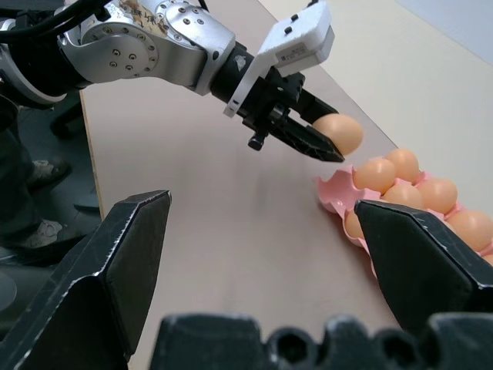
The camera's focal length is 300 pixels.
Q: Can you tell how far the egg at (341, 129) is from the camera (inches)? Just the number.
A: 11.3
